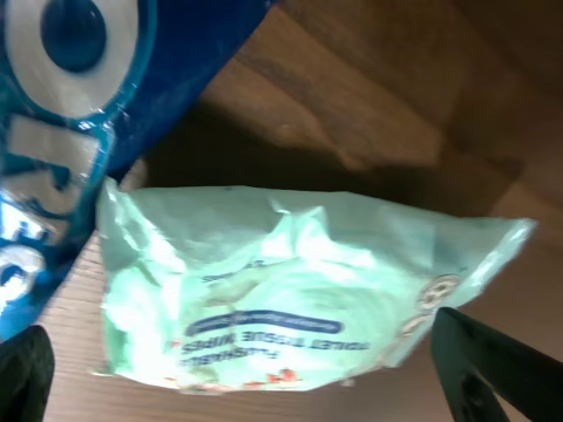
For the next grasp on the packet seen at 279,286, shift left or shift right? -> Pretty sure it's right.
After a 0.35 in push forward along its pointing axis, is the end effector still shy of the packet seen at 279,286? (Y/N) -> Y
